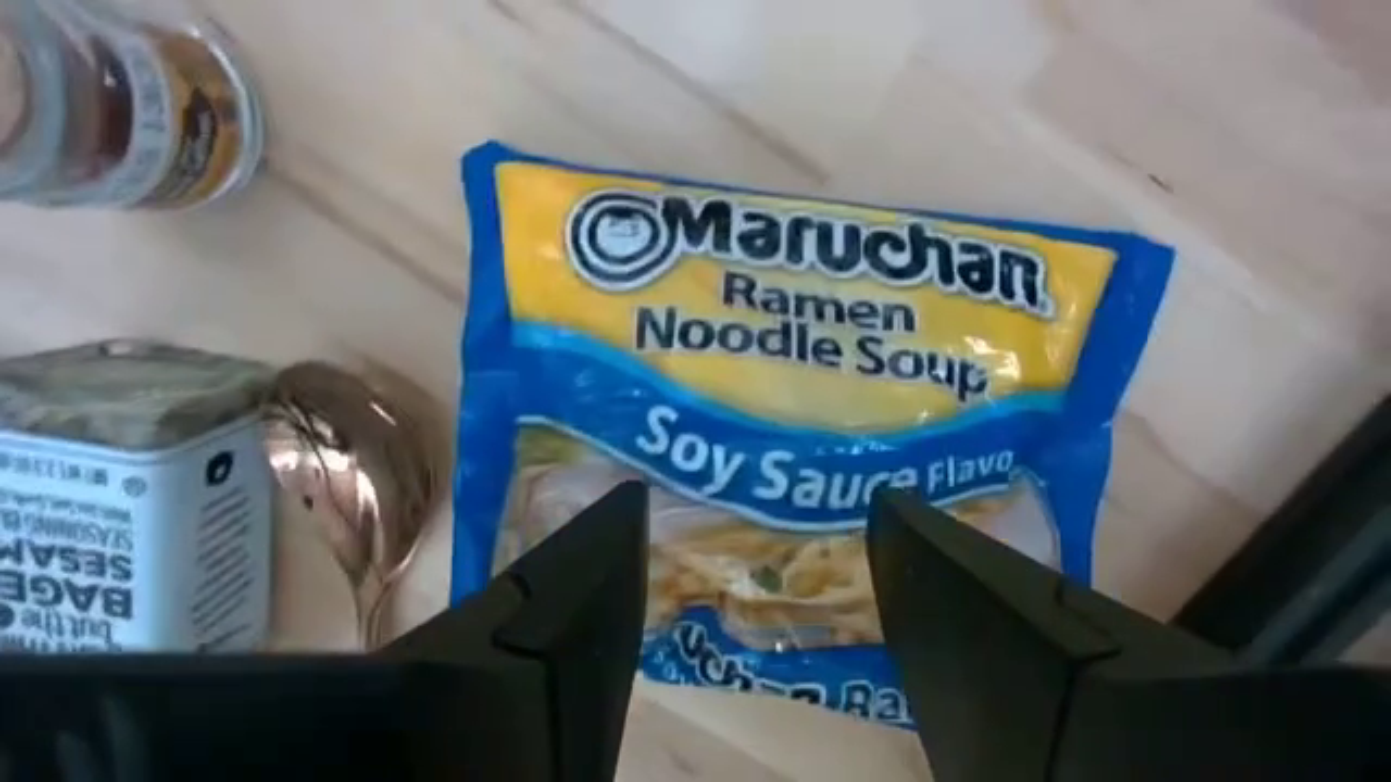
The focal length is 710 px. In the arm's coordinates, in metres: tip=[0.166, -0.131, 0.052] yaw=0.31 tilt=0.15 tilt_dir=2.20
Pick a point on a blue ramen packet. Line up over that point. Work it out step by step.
Blue ramen packet: pixel (785, 455)
Where the gripper would land: (757, 466)
Offset right in the image ≈ 0.006 m
Offset up in the image ≈ 0.002 m
Image right, in the arm's axes = (cos(yaw), sin(yaw)) = (cos(0.31), sin(0.31)) = (0.952, 0.305)
Image up, in the arm's axes = (-sin(yaw), cos(yaw)) = (-0.305, 0.952)
Move = offset right × image right + offset up × image up = 0.006 × (0.952, 0.305) + 0.002 × (-0.305, 0.952) = (0.005, 0.004) m
New position = tip + move = (0.166, -0.131) + (0.005, 0.004) = (0.171, -0.127) m
Distance to move = √(0.005² + 0.004²) = 0.006 m
Lined up before the move (within 0.02 m)? 0.006 < 0.02, so yes
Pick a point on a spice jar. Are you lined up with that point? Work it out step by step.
Spice jar: pixel (120, 98)
Where the gripper would land: (757, 466)
Offset right in the image ≈ -0.114 m
Offset up in the image ≈ 0.066 m
Image right, in the arm's axes = (cos(yaw), sin(yaw)) = (cos(0.31), sin(0.31)) = (0.952, 0.305)
Image up, in the arm's axes = (-sin(yaw), cos(yaw)) = (-0.305, 0.952)
Move = offset right × image right + offset up × image up = -0.114 × (0.952, 0.305) + 0.066 × (-0.305, 0.952) = (-0.129, 0.028) m
New position = tip + move = (0.166, -0.131) + (-0.129, 0.028) = (0.037, -0.103) m
Distance to move = √((-0.129)² + 0.028²) = 0.132 m
Lined up (within 0.02 m)? 0.132 ≥ 0.02, so no
